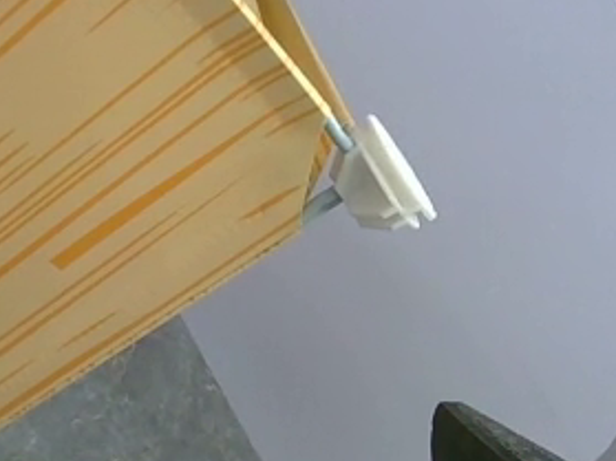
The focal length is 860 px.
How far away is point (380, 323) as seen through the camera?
0.891m

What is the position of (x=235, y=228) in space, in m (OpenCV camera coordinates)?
(-0.022, 0.000, 0.257)

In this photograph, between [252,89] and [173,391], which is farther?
[173,391]

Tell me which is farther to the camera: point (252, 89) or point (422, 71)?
point (422, 71)

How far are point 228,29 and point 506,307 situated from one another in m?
0.684

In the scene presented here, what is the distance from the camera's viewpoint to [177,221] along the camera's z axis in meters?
0.250

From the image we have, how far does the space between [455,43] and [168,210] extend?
69.1 centimetres

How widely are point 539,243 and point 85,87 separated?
692 millimetres

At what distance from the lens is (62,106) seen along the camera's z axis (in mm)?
218

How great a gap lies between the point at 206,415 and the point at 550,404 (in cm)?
32.6

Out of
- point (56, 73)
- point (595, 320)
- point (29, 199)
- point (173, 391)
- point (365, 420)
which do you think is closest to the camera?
point (56, 73)

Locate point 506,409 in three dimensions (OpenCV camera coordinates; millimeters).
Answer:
(189, 174, 849)

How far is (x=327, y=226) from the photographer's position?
91.5 cm

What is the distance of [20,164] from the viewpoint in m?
0.225

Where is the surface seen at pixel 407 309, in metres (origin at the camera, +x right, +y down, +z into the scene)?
(0.097, 0.081, 0.883)

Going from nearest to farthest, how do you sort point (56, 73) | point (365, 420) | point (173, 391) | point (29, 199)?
point (56, 73) → point (29, 199) → point (173, 391) → point (365, 420)

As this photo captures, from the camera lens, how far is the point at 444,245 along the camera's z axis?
2.879ft

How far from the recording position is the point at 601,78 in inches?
33.23

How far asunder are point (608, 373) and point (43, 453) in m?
0.528

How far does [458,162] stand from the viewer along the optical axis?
88.0 cm

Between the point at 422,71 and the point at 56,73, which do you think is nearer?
the point at 56,73

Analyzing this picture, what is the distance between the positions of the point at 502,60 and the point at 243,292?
0.346 meters

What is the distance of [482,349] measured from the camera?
85.9 centimetres
